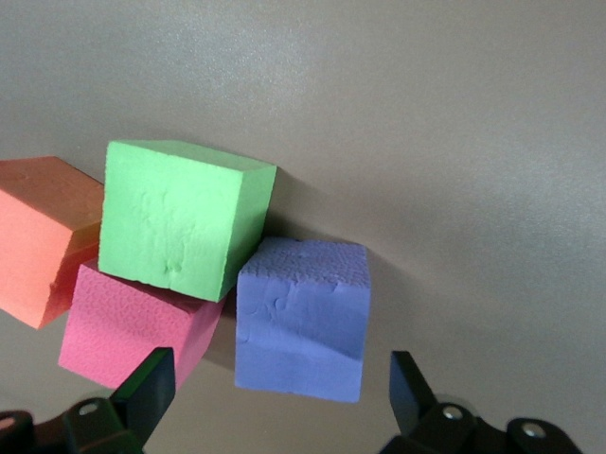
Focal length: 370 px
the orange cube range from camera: 16.9 cm
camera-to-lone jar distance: Not in view
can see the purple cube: Y
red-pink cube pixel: 133,326
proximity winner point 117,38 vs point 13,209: Point 13,209
